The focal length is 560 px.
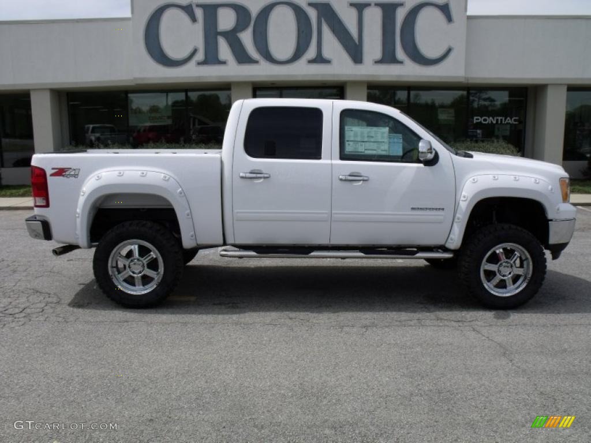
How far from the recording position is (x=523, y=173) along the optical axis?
5.79m

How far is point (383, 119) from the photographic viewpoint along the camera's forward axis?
19.2 feet

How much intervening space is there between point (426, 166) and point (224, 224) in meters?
2.18

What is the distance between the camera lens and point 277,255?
5.73 m

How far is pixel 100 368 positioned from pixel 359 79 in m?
13.3

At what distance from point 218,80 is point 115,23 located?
11.9 feet

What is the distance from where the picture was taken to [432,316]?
568 centimetres

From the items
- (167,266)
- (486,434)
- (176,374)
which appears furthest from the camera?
(167,266)

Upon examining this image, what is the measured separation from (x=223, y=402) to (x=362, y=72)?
13.5 metres

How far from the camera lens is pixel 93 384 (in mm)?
4090

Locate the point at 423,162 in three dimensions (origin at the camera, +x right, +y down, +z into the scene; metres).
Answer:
(1.32, -0.61, 5.72)

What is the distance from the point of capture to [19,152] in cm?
1911

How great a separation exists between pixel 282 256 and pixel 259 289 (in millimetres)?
1013

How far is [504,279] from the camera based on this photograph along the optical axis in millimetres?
5852

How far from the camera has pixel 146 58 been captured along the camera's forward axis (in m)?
16.1

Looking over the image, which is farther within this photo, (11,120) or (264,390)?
(11,120)

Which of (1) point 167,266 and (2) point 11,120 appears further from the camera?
(2) point 11,120

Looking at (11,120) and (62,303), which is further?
(11,120)

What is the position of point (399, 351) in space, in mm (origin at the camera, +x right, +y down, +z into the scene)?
(886, 1107, 4723)

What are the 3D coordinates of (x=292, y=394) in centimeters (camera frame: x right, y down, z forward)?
(-2, 123, 395)

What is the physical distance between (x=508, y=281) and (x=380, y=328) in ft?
5.18

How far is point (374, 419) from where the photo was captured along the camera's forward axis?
3.59m

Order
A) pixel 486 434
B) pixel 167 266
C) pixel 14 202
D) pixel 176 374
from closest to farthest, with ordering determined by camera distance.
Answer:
pixel 486 434, pixel 176 374, pixel 167 266, pixel 14 202
